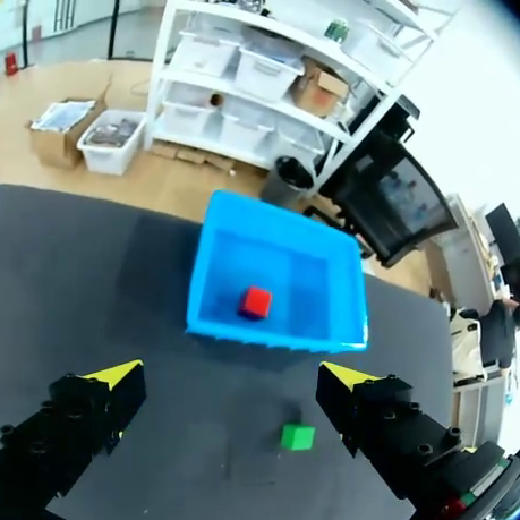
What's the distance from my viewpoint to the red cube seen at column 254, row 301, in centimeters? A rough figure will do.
28
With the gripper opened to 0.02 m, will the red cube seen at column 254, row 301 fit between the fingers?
no
